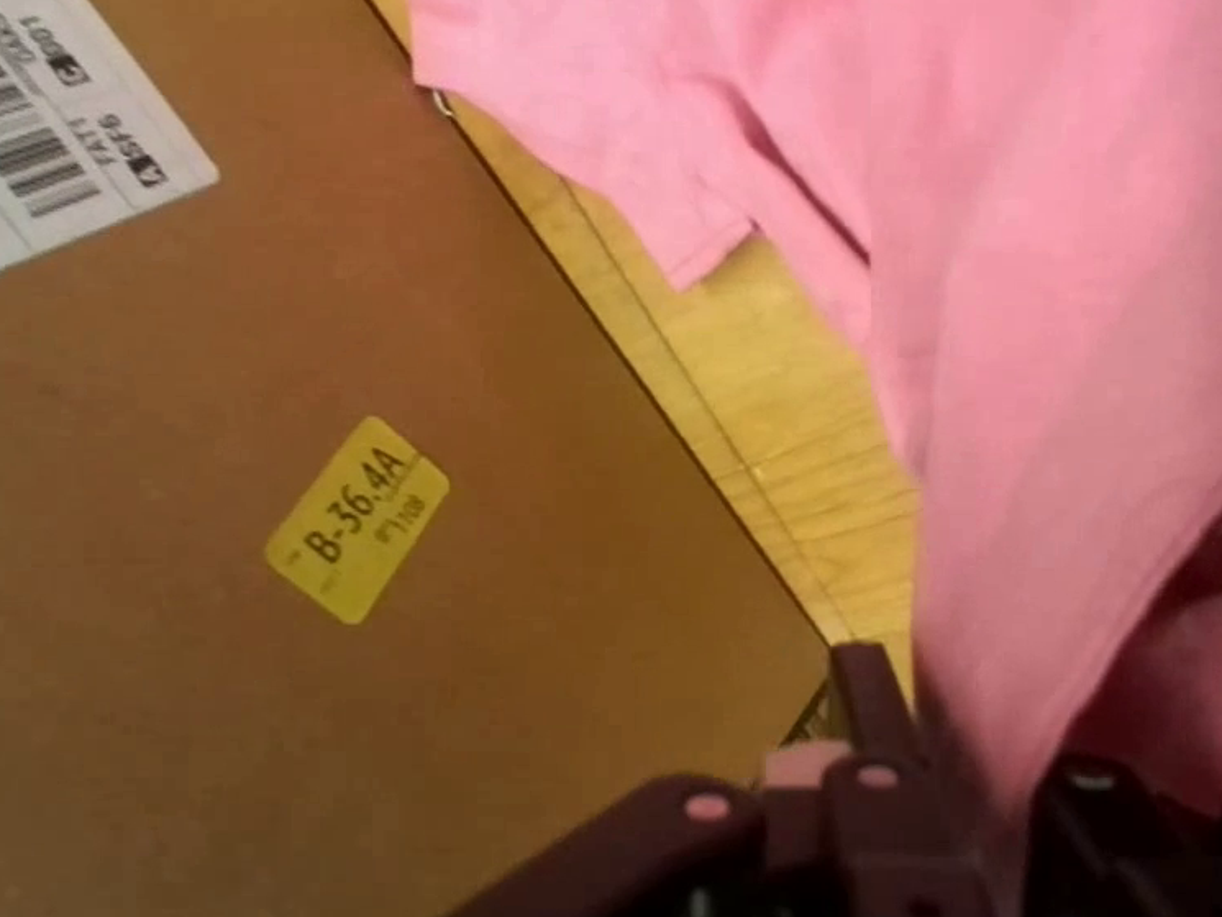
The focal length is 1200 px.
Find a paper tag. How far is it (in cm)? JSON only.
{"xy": [340, 543], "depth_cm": 26.7}
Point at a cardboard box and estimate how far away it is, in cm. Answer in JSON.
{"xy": [64, 798], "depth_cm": 21.4}
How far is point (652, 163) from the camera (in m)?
0.303
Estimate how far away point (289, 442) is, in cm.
26.6
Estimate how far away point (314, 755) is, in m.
0.248
